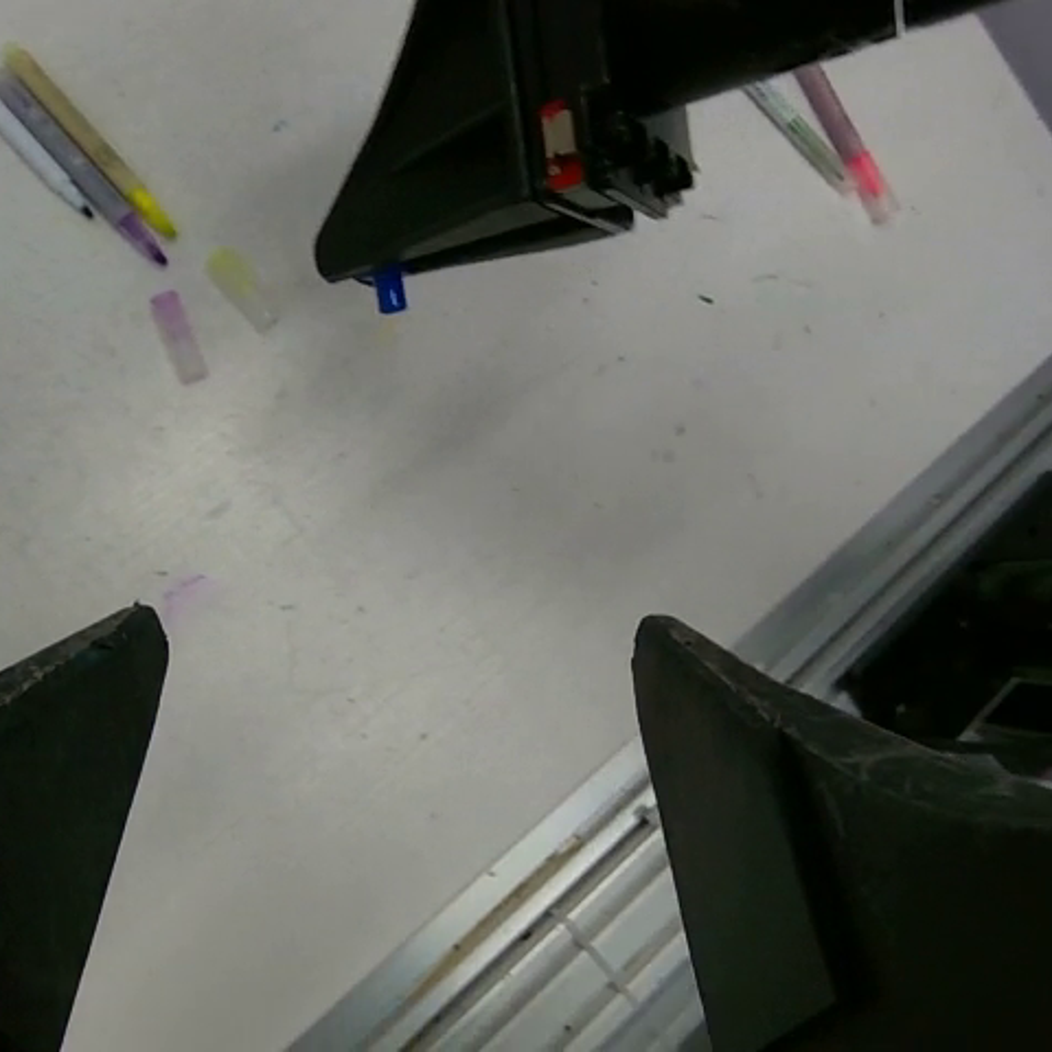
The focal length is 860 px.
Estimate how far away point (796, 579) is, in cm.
45.8
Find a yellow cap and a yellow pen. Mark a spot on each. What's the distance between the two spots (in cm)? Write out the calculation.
Yellow cap: at (141, 198), depth ≈ 37.9 cm
Yellow pen: at (25, 66), depth ≈ 37.1 cm
Offset across the image ≈ 7.3 cm
Depth offset = 37.9 − 37.1 = 0.8 cm
Total distance = √(offset across the image² + depth offset²) = √(7.3² + 0.8²) = 7.3 cm
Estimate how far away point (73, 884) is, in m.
0.12
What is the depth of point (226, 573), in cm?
38.5
